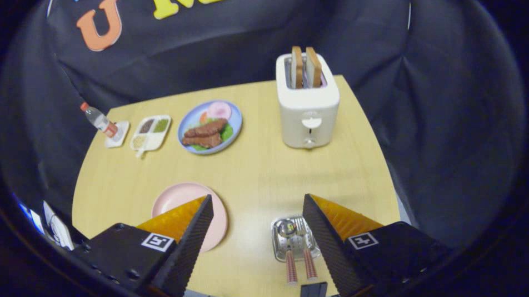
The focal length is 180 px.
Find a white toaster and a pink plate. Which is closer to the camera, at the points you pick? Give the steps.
White toaster: pixel (308, 104), depth ≈ 31.4 cm
Pink plate: pixel (184, 192), depth ≈ 37.7 cm
Depths: 31.4 < 37.7
Closer: white toaster
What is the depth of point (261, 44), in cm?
61.8
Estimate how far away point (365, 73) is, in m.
0.713
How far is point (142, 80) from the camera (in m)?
0.687
